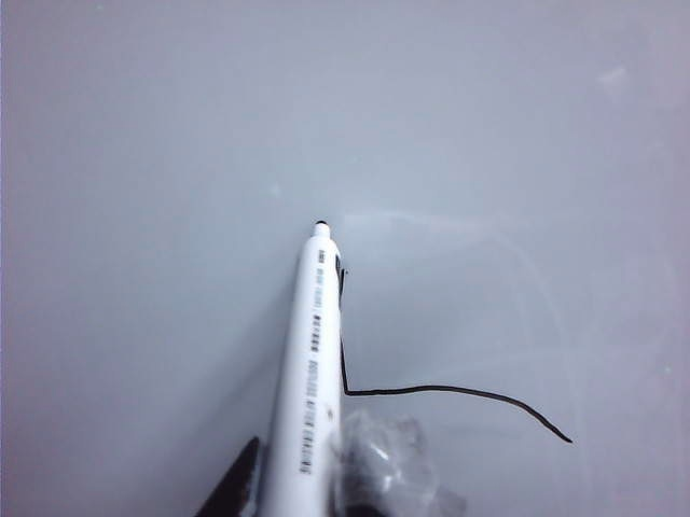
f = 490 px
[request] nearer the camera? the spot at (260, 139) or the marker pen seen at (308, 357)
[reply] marker pen seen at (308, 357)
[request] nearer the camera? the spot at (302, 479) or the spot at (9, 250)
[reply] spot at (302, 479)
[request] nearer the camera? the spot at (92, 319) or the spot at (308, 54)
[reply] spot at (308, 54)
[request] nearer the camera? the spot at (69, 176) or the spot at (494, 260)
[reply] spot at (494, 260)
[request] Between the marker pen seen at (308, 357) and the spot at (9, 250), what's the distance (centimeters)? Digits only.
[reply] 19.5
